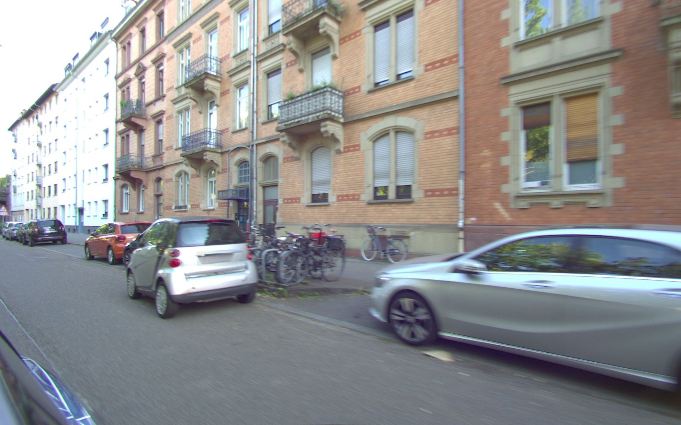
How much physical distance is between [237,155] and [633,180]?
47.9 ft

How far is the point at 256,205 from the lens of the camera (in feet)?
51.6

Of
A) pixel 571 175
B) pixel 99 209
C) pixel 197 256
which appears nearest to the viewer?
pixel 197 256

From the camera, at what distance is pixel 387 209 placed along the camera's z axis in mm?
11118

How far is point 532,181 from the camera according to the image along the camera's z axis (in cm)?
859

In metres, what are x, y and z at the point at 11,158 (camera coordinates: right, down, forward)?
(-58.27, -9.16, 63.68)

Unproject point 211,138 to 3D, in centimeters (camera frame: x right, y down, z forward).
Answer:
(-656, -378, 1883)

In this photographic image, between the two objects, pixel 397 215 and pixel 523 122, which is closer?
pixel 523 122

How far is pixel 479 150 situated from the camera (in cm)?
924

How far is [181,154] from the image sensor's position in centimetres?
2081

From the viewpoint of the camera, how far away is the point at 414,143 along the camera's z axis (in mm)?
10718

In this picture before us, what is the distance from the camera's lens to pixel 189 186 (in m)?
19.9

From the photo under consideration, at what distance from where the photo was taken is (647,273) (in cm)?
285

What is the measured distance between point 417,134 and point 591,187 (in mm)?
4499

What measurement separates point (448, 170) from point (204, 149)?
12.1 meters

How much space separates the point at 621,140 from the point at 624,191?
1029mm

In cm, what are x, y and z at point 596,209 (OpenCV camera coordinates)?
(559, -5, 757)

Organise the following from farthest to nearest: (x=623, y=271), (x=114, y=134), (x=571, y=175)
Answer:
(x=114, y=134) > (x=571, y=175) > (x=623, y=271)

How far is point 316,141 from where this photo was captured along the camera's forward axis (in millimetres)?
13325

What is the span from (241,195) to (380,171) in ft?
26.7

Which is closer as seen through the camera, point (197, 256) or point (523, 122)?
point (197, 256)

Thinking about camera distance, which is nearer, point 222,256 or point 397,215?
point 222,256

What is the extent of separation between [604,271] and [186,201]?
69.2 ft
